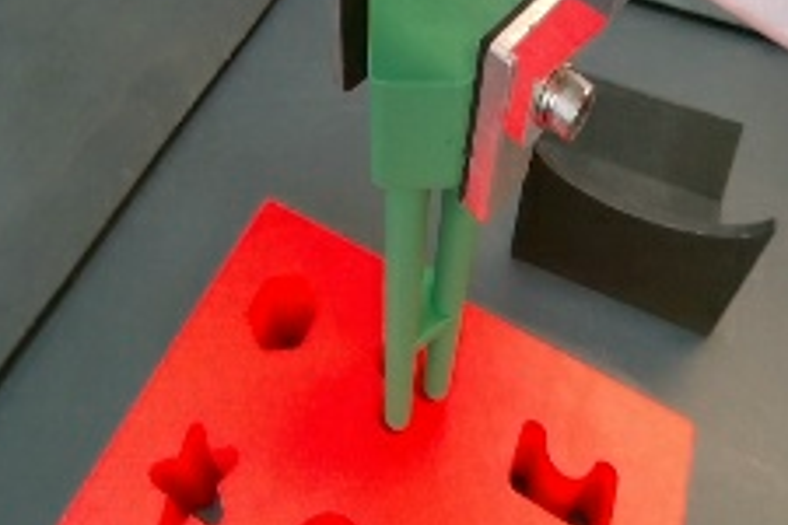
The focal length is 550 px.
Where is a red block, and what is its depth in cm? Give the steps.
Location: (527, 519)
Endpoints: (117, 437), (691, 437)
Span in the image = 691 - 117 = 574 px
Physical span ≈ 25.0 cm
Depth = focal length × physical span / span in the image = 550 × 25.0 / 574 = 24.0 cm
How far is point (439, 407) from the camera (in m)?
0.244
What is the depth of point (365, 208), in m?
0.364
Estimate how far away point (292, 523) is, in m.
0.221
